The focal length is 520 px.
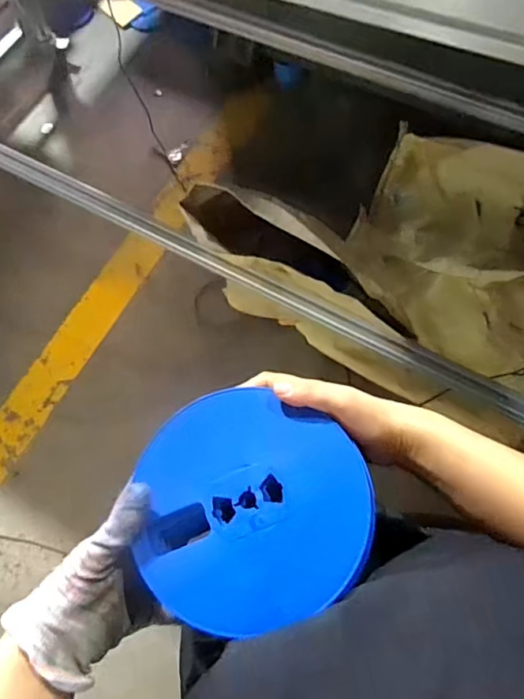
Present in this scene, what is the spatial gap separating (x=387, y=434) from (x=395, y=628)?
0.150 m

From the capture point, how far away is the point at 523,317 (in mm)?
1517

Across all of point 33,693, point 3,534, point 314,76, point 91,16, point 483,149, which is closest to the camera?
point 33,693

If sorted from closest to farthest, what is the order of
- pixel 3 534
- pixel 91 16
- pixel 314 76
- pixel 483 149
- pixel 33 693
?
1. pixel 33 693
2. pixel 3 534
3. pixel 483 149
4. pixel 314 76
5. pixel 91 16

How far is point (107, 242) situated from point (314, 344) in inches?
32.53

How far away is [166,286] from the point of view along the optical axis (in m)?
1.596

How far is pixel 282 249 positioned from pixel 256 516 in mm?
1091

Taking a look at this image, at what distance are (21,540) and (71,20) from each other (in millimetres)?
1798

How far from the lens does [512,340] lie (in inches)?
56.65

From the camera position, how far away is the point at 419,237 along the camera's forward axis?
157.2 centimetres

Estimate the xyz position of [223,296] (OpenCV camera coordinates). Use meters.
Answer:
(-0.114, -0.158, 1.551)

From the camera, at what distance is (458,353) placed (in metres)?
1.512

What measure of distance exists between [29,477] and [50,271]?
0.717 meters

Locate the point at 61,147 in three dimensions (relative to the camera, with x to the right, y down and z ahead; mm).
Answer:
(-714, -720, 1867)

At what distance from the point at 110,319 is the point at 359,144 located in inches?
40.49

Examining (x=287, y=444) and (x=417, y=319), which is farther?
(x=417, y=319)

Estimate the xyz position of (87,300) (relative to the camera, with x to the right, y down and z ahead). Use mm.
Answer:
(-537, -151, 1605)

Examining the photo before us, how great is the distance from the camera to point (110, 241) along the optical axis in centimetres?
179.1

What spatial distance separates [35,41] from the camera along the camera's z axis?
1869 millimetres

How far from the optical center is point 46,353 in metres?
1.566

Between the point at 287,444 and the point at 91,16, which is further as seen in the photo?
the point at 91,16

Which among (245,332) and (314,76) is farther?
(314,76)

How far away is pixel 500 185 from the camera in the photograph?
161.2cm
